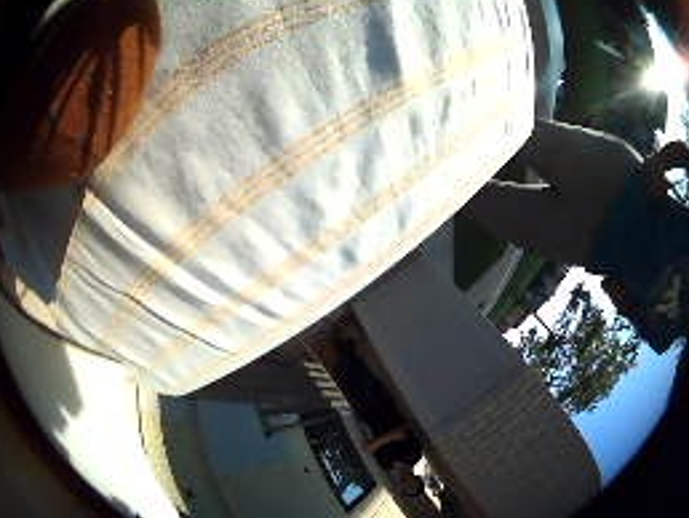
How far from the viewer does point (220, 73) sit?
2.09 inches

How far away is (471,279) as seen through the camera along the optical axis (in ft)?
9.90

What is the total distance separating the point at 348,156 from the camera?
0.359ft

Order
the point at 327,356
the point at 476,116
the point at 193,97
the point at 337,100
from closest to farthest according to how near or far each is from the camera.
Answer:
the point at 193,97 → the point at 337,100 → the point at 476,116 → the point at 327,356

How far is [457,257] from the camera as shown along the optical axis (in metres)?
2.22

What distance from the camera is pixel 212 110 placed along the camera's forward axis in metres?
0.06

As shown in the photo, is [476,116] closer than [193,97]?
No

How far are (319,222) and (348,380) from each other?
6.327ft

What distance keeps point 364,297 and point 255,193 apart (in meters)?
1.76

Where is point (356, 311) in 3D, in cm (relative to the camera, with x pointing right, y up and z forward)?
(10.4, -45.9, 177.9)

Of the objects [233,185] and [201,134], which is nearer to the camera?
[201,134]

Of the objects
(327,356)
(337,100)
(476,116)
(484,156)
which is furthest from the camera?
(327,356)

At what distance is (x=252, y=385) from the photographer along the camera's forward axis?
369 mm

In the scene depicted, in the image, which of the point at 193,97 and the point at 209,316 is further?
the point at 209,316

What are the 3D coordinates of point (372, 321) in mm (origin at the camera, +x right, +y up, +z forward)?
(229, -525, 1671)

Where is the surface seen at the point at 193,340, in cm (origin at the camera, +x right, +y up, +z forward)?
(-14.4, -8.7, 16.3)

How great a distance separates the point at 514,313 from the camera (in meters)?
6.06

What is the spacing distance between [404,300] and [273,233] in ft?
5.40

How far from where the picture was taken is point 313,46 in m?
0.06

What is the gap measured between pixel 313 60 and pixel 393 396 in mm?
1846

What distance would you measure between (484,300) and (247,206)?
5.01m

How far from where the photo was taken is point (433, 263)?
166.8 centimetres

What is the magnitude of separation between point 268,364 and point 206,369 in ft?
1.02
